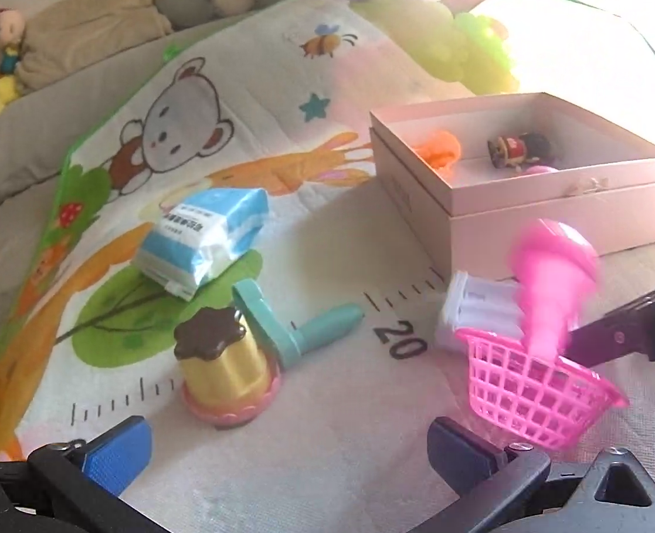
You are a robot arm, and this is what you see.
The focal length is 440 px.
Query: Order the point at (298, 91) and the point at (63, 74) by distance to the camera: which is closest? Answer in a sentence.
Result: That would be the point at (298, 91).
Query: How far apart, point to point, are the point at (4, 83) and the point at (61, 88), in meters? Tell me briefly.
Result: Just about 0.230 m.
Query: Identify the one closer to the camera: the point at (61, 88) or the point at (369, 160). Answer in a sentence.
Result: The closer one is the point at (369, 160).
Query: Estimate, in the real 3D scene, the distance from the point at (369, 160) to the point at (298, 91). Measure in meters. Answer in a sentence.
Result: I'd say 0.217 m.
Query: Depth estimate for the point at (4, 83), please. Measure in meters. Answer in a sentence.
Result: That's 0.990 m.
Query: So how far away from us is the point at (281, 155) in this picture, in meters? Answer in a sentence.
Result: The camera is 0.572 m from the point at (281, 155).
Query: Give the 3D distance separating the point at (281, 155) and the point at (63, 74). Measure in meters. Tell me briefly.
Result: About 0.912 m apart.
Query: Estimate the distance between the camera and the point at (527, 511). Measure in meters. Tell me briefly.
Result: Close to 0.081 m.
